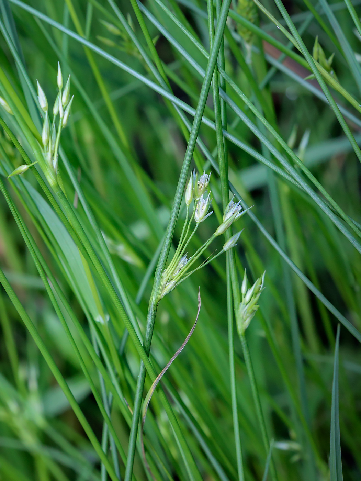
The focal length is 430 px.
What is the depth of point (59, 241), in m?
0.09
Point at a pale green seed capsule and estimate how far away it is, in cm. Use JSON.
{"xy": [190, 188], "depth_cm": 7.2}
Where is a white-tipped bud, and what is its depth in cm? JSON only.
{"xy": [249, 302], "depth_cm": 7.6}
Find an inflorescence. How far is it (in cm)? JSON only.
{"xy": [185, 237], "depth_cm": 6.5}
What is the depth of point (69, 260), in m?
0.09
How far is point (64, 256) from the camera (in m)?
0.09
